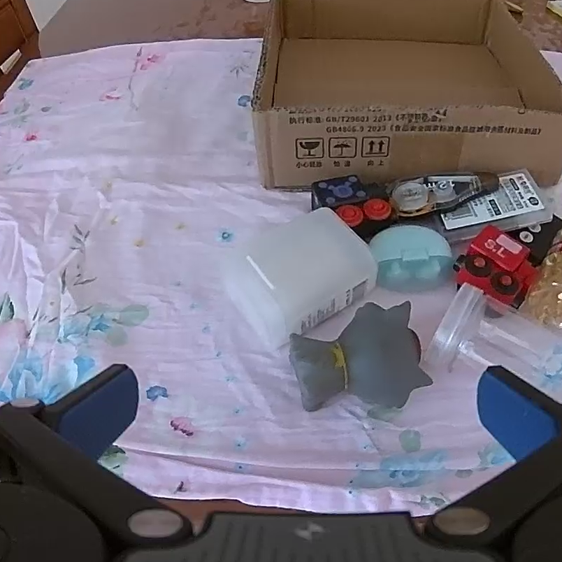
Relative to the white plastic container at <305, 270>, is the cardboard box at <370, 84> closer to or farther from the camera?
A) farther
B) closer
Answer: A) farther
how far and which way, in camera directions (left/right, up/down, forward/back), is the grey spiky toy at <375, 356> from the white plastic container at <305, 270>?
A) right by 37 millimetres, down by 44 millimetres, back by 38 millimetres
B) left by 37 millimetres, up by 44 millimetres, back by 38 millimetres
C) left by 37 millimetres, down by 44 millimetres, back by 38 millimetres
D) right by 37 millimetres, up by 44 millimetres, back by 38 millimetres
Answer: A) right by 37 millimetres, down by 44 millimetres, back by 38 millimetres
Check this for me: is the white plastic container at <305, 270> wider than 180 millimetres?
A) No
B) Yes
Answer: A) No
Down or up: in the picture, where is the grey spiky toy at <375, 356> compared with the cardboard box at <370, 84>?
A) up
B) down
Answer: B) down
